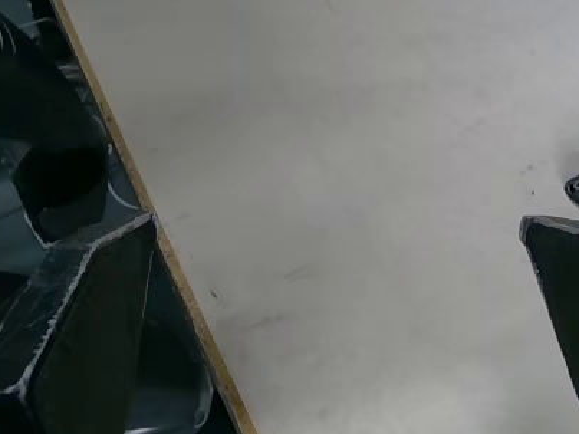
Q: Using depth, how far is the surface at x=425, y=102 from the surface at x=476, y=111 (cm)? No need to be exact. Don't use digits.
A: two centimetres
Q: The surface at x=237, y=20 is how far from the surface at x=536, y=142 (cm)? No need to be exact. Don't use digits.
A: eleven centimetres
Q: what depth is the surface at x=425, y=102 at
Use cm. No need to be exact. Don't use digits.
A: nineteen centimetres
